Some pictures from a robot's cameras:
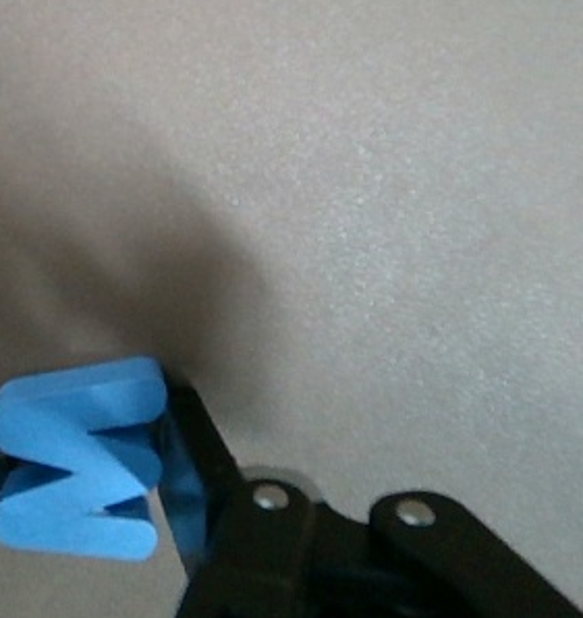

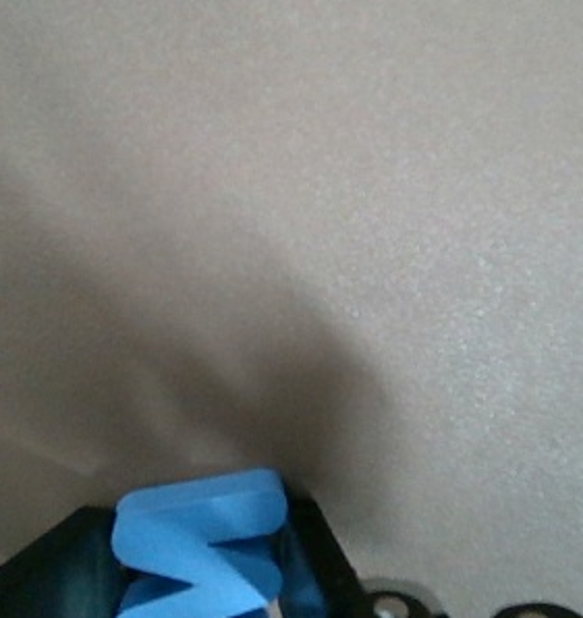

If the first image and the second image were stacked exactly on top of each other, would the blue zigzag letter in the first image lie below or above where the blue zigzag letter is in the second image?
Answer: Above.
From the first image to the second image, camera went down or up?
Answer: Up.
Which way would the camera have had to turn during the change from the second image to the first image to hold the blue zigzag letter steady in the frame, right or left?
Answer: Left.
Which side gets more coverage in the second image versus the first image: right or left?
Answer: Left.
